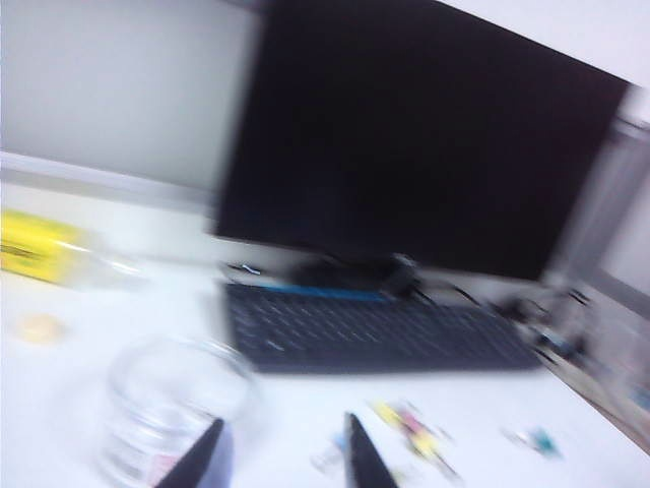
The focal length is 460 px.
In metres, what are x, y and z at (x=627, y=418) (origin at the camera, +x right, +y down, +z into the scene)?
(0.443, 0.261, 0.697)

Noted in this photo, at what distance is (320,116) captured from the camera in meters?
0.510

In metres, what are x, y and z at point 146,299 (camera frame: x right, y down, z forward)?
(-0.206, 0.060, 0.510)

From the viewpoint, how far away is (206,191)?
0.585 m

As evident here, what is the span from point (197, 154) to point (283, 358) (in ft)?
0.919

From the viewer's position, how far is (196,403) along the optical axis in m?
0.393

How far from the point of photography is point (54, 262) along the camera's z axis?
47.4cm

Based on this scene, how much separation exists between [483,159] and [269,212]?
0.956 feet

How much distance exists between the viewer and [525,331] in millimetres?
800

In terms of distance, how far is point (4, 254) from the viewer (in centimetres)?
46.9

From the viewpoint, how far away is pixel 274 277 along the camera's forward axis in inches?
25.34

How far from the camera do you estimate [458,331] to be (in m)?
0.627

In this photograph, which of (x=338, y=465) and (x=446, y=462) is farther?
(x=446, y=462)

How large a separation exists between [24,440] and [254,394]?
0.581ft

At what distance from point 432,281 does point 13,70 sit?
660 millimetres

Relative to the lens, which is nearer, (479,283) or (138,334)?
(138,334)
